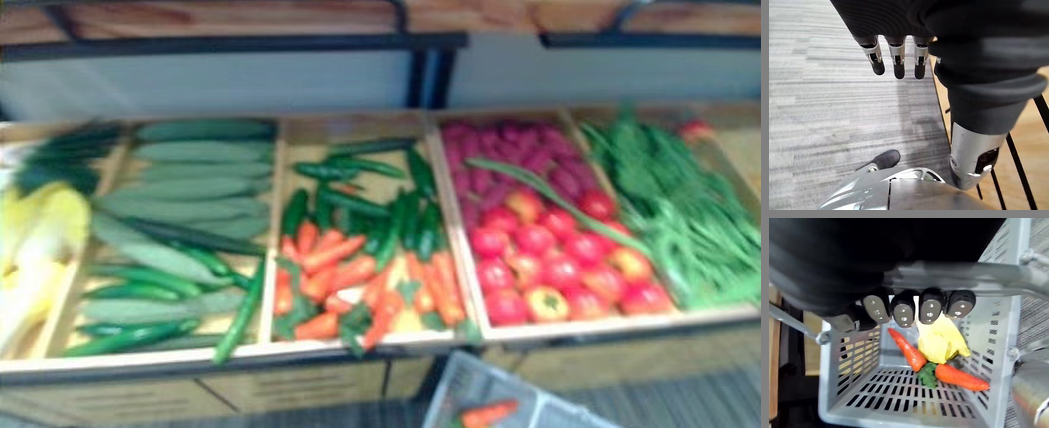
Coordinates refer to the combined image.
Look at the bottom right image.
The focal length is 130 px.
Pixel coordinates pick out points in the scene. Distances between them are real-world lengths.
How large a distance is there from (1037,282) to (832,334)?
21.7 centimetres

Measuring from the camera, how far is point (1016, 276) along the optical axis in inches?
2.53

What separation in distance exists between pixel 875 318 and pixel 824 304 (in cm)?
4.0

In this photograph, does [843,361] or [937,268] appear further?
[843,361]

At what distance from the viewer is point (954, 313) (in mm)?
92

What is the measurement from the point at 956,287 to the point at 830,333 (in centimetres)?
18.1

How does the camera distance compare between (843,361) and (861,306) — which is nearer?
(861,306)

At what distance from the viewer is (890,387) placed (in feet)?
0.859

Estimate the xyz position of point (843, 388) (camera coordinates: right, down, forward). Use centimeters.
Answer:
(-11.0, 10.6, 23.5)

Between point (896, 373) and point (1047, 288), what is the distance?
0.294 m

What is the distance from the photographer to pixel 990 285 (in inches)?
2.73

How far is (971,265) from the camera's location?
0.211ft

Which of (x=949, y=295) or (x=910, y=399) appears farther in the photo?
(x=910, y=399)

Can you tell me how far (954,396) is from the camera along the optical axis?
0.244m

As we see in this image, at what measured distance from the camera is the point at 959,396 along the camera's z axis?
0.794 ft

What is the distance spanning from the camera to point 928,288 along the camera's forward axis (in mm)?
78

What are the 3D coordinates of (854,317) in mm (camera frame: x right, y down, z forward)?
(-34, -7, 89)
